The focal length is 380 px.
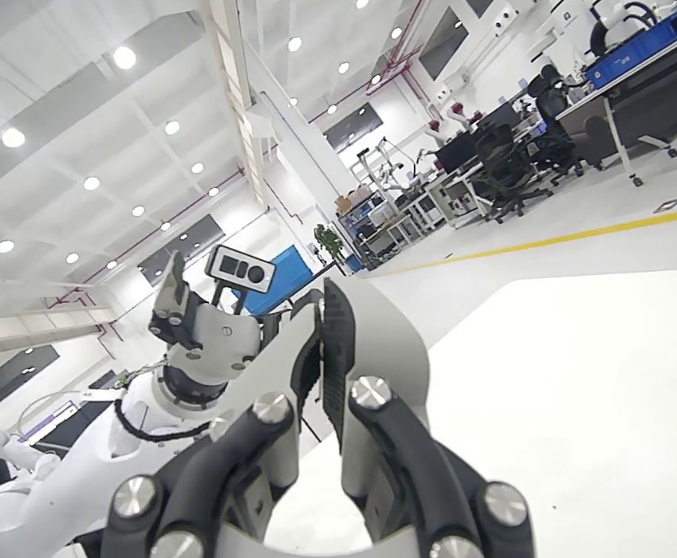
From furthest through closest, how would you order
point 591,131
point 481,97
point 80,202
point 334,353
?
point 481,97
point 80,202
point 591,131
point 334,353

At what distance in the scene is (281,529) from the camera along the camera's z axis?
1.568 ft

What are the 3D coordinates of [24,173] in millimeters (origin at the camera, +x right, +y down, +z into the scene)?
(-3332, -1145, 3771)

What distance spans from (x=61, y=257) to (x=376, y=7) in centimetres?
589.1

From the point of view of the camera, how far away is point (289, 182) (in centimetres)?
644.9

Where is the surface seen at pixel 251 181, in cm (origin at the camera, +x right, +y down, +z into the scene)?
(-143.9, -161.7, 645.2)

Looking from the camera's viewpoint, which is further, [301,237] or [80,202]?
[301,237]

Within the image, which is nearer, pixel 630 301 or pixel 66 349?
pixel 630 301

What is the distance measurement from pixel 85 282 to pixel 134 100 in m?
3.649

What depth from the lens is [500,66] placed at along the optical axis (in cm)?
614.8

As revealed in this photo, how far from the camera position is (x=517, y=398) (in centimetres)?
42.2

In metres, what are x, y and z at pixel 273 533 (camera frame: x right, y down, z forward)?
(-0.084, 0.340, 0.480)

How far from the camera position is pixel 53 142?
3.758 m

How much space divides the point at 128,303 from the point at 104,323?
0.536m

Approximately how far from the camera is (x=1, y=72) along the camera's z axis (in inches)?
107.68

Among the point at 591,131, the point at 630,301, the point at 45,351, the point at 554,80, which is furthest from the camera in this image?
the point at 45,351

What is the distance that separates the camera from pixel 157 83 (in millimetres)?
4180

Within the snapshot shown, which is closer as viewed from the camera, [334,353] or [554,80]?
[334,353]

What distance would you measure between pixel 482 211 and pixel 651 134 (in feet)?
6.678

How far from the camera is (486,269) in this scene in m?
3.567

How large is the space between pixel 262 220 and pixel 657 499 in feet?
21.328

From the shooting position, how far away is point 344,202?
5.631m

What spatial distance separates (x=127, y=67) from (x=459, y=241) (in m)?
4.196
